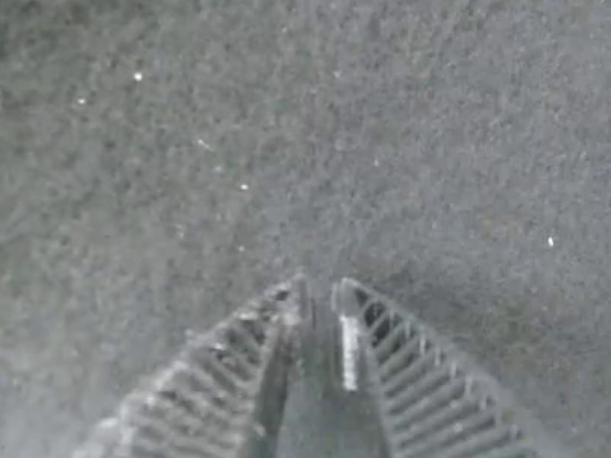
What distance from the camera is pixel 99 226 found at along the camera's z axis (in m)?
0.134

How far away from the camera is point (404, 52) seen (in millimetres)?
133

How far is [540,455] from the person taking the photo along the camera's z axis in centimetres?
8.7

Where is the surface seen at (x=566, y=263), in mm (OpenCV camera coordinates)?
(52, 7, 133)

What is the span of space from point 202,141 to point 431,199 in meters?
0.046

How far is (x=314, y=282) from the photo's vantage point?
0.134 m

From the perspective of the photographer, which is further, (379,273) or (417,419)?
(379,273)

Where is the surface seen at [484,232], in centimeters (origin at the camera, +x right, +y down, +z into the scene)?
(3.5, 0.1, 13.3)

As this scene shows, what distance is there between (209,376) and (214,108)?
0.177ft

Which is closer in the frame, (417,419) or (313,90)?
(417,419)

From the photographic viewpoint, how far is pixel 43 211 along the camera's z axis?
134 mm

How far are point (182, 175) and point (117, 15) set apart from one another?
0.107 ft

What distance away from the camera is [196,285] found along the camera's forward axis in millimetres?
134

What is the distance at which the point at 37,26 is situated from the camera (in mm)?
133

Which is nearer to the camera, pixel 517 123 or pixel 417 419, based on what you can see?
pixel 417 419

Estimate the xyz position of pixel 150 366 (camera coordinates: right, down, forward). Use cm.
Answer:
(-2.9, 2.6, 13.4)

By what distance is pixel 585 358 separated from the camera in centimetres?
13.4

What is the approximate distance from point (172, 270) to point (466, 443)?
0.219ft

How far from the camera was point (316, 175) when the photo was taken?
0.436 ft

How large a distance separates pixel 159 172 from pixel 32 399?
0.048 metres
